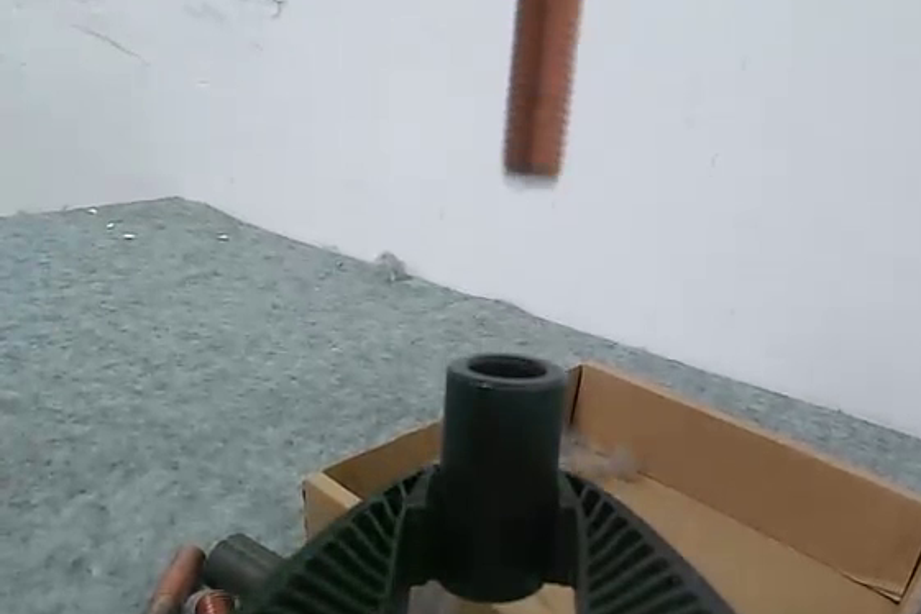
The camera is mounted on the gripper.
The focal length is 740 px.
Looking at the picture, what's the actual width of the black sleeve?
0.7 inches
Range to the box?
11.9 inches
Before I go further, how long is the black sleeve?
1.5 inches
